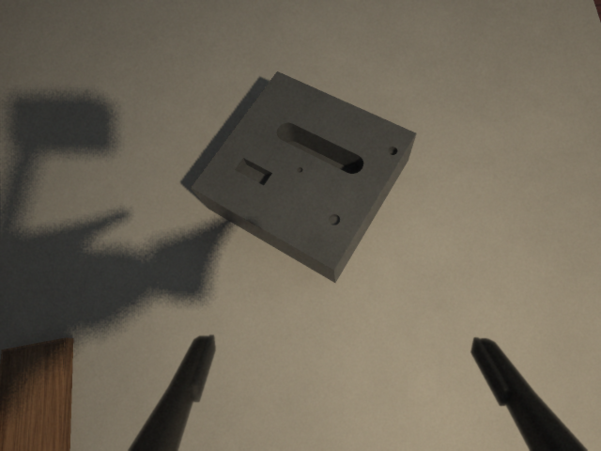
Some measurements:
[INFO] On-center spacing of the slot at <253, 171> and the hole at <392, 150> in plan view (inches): 5
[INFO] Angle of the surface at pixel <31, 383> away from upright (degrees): 90
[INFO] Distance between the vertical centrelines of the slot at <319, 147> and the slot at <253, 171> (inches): 2
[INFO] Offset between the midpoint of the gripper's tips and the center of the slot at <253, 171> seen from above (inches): 7
